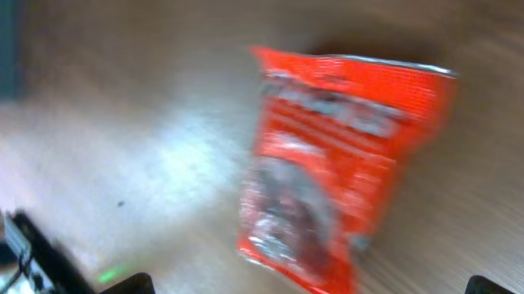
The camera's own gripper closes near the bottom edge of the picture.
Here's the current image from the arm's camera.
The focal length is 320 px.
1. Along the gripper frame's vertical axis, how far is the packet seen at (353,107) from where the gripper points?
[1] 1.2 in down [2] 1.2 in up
[2] 1.2 in up
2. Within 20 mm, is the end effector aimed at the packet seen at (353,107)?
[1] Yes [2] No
[2] No
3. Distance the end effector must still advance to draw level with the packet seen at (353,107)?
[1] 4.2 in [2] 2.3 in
[1] 4.2 in
